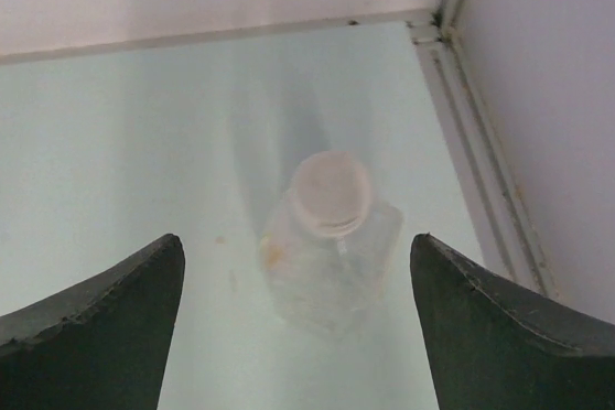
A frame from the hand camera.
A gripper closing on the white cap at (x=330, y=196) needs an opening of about 0.040 m.
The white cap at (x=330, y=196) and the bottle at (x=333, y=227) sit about 0.016 m from each other.
